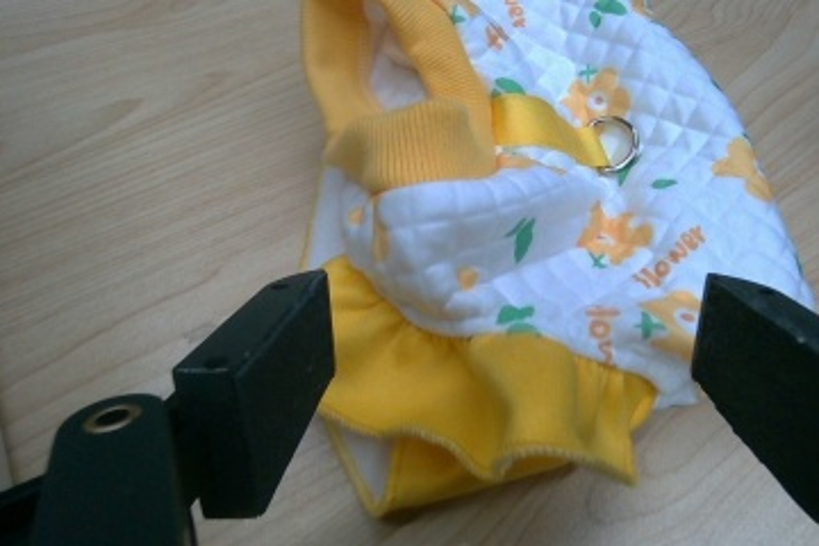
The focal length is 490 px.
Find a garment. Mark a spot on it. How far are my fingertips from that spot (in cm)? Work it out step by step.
Where the fingertips would meet: at (511, 301), depth ≈ 11.2 cm
Garment: at (517, 265), depth ≈ 14.1 cm
Forward = object depth − fingertip depth = 14.1 − 11.2 = 2.9 cm
Right of the fingertips ≈ 0.5 cm
Down from the fingertips ≈ -0.9 cm
Total distance = √(forward² + right² + down²) = √(2.9² + 0.5² + (-0.9)²) = 3.1 cm
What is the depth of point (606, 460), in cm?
9.7
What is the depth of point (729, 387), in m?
0.086
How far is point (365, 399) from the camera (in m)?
0.127
